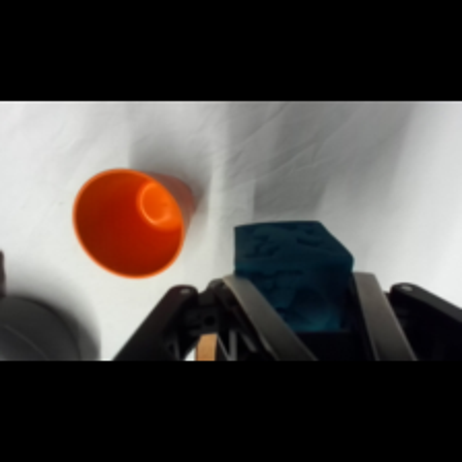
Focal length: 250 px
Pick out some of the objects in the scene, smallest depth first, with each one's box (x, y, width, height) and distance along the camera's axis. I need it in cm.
1. orange cup: [74, 169, 120, 109]; 23.2 cm
2. dark gray round object: [0, 297, 80, 64]; 23.5 cm

